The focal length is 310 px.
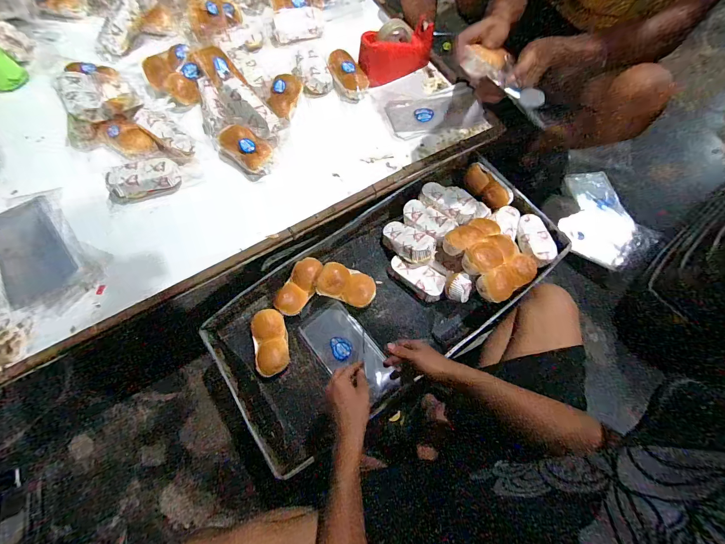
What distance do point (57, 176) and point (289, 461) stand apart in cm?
84.7

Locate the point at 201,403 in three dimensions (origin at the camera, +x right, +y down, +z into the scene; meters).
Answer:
(-0.422, 0.344, 0.814)

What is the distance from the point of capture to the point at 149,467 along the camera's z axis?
0.756 metres

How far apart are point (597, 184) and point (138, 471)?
1.458 meters

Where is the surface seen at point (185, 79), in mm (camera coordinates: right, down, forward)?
(-434, -469, 760)

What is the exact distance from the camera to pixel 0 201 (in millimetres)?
687

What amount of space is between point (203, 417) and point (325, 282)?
19.67 inches

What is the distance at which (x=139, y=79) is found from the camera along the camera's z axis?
0.870 metres

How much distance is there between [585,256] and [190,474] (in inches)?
46.52

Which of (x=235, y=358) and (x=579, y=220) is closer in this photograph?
(x=235, y=358)

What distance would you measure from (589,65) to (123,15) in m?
1.175

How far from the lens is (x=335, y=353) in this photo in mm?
699

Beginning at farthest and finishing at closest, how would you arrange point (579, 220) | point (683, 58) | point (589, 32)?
point (579, 220) → point (589, 32) → point (683, 58)

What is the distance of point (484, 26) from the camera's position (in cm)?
58.6

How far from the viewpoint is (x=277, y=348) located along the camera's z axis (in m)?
0.679

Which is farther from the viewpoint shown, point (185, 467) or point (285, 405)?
point (185, 467)

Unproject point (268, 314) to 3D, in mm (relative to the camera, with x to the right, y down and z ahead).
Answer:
(-211, 95, 696)

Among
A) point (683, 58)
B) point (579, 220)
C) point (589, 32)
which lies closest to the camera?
point (683, 58)

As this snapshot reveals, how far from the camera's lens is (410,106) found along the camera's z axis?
2.636 ft

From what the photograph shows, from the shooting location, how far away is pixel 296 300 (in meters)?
0.720

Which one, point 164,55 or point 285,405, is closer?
point 285,405

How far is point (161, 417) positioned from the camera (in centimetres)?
78.6

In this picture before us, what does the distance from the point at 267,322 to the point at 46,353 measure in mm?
401
